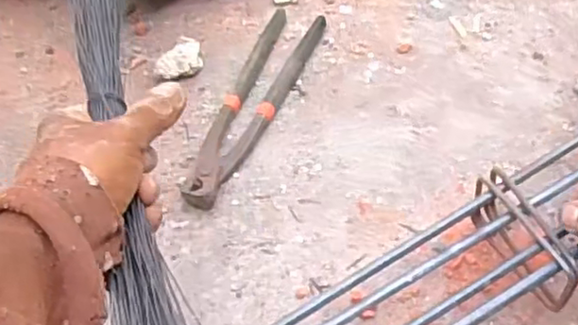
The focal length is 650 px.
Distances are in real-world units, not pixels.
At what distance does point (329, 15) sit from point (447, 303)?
0.355 metres

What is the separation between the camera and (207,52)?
0.643m

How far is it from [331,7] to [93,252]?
42.2cm

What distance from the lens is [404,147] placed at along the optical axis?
54.9cm

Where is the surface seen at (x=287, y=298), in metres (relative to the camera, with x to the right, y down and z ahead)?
(-0.001, 0.102, 0.486)

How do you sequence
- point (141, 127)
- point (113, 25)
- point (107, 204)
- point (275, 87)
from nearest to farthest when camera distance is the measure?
1. point (107, 204)
2. point (141, 127)
3. point (113, 25)
4. point (275, 87)

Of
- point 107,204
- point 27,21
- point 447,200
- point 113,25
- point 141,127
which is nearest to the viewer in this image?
point 107,204

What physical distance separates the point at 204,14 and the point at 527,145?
0.345 meters

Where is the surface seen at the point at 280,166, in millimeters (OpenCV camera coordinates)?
(-7, 4, 554)

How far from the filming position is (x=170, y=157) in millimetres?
576

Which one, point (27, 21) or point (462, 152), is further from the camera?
point (27, 21)

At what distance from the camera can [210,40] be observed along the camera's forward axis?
65.2 cm

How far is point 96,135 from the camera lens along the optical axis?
329mm

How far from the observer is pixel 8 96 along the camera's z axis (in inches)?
25.36

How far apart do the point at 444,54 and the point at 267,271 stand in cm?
26.2

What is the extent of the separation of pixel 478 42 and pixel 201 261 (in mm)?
322

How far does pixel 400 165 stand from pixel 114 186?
285 millimetres

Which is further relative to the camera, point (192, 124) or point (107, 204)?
point (192, 124)

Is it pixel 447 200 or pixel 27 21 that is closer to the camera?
pixel 447 200

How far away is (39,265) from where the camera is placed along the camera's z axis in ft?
0.939

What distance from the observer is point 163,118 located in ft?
1.205

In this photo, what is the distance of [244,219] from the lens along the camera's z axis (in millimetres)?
532

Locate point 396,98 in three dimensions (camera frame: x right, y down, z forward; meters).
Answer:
(0.096, -0.056, 0.580)
